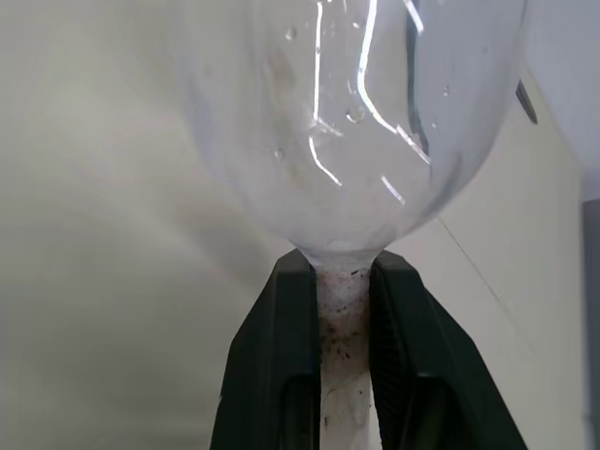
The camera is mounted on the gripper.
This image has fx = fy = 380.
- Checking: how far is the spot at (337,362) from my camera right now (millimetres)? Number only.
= 79
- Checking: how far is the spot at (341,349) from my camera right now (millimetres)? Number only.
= 78
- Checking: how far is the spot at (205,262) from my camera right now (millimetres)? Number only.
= 131
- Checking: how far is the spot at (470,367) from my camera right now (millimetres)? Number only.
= 62
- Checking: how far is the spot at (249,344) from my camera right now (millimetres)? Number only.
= 64
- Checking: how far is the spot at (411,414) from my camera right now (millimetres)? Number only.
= 62
